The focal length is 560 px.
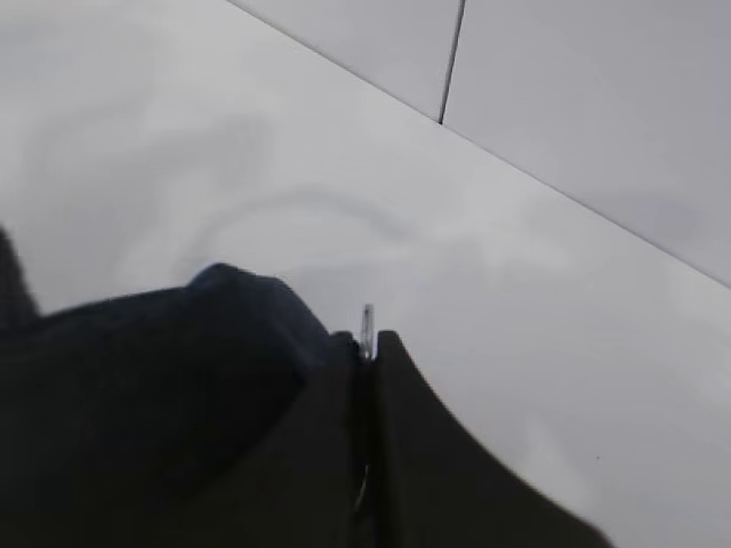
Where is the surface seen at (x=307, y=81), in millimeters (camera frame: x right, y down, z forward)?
(-51, -144, 471)

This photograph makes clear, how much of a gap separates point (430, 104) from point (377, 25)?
2.77 inches

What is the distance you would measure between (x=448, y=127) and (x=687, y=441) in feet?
0.87

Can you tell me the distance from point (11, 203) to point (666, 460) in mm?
419

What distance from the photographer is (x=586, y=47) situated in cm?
32.2

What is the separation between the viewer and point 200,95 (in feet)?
1.49

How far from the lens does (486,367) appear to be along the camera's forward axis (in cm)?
31.6

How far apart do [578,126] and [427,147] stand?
11.2cm

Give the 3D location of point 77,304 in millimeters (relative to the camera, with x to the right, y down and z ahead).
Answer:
(-172, 30, 333)

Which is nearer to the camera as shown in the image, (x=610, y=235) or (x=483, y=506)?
(x=483, y=506)

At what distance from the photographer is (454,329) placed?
331mm

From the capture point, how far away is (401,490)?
6.7 cm

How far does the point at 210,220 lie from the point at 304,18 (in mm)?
212

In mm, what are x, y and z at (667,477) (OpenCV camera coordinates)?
(149, 112, 281)

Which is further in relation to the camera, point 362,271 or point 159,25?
point 159,25

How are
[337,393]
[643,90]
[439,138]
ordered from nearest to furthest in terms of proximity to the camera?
[337,393] → [643,90] → [439,138]

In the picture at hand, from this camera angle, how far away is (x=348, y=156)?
0.42 m

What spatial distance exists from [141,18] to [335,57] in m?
0.19

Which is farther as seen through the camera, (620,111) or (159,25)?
(159,25)

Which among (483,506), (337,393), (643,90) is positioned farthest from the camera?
(643,90)

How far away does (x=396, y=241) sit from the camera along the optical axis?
370mm

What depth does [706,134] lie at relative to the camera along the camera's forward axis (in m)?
0.31

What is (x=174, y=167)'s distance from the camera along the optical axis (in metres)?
0.40
